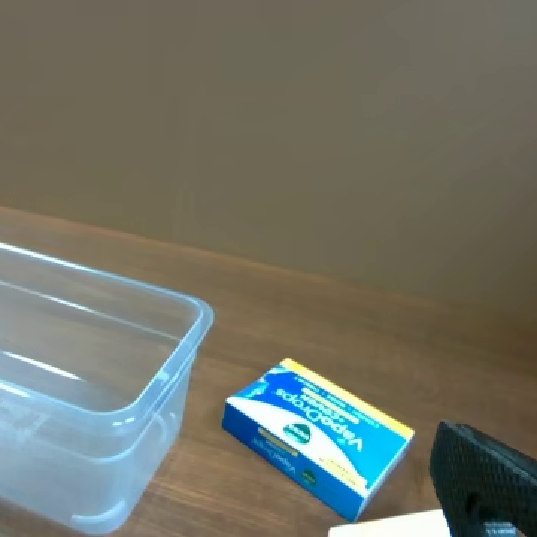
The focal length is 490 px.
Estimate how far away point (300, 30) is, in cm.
51.3
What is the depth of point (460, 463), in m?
0.087
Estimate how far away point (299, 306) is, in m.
0.546
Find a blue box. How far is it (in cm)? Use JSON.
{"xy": [318, 433], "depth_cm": 33.1}
